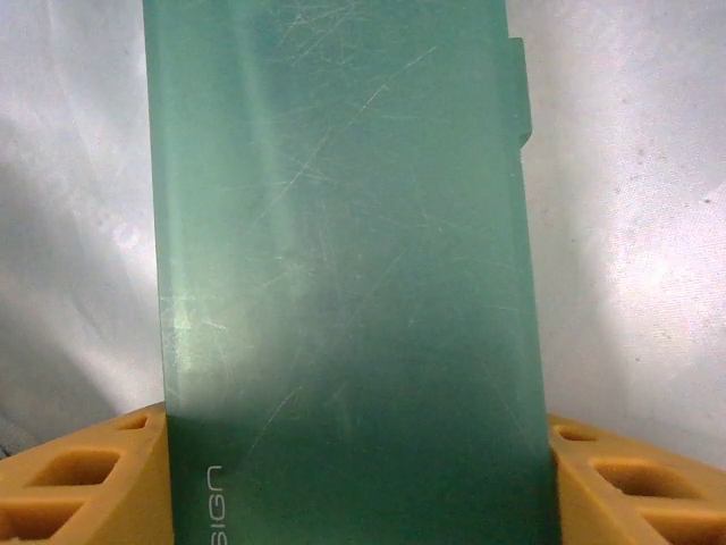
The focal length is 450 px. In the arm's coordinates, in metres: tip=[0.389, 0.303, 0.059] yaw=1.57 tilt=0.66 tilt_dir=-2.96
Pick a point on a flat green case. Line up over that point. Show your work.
Flat green case: pixel (352, 283)
Going straight down, the gripper lands at: (363, 431)
Offset right in the image ≈ 0.001 m
Offset up in the image ≈ 0.028 m
Image right, in the arm's axes = (cos(yaw), sin(yaw)) = (cos(1.57), sin(1.57)) = (0.001, 1.000)
Image up, in the arm's axes = (-sin(yaw), cos(yaw)) = (-1.000, 0.001)
Move = offset right × image right + offset up × image up = 0.001 × (0.001, 1.000) + 0.028 × (-1.000, 0.001) = (-0.028, 0.001) m
Goal = tip + move = (0.389, 0.303) + (-0.028, 0.001) = (0.361, 0.304) m
Length of the move = √((-0.028)² + 0.001²) = 0.028 m
Already lined up (within 0.02 m)? 0.028 ≥ 0.02, so no
